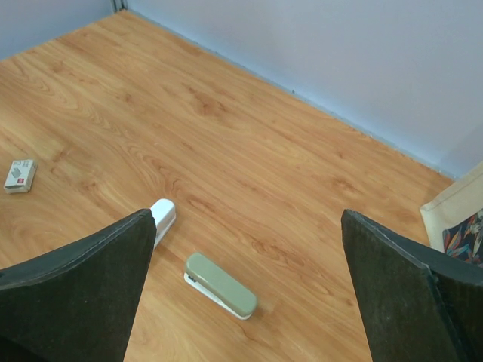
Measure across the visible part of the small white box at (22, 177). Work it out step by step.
Real span ≈ 3.8 cm
Edges: (8, 173), (32, 180)
Apparent span = sqrt((32 - 8)^2 + (180 - 173)^2) = 25 px
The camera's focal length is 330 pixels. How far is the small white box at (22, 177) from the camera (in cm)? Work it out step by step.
Distance = focal length * real span / apparent span = 330 * 3.8 / 25 = 50.2 cm
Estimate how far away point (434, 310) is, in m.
0.075
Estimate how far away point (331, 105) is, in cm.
70.0
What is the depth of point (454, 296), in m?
0.068
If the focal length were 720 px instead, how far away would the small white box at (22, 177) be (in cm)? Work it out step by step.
Distance = focal length * real span / apparent span = 720 * 3.8 / 25 = 109.4 cm
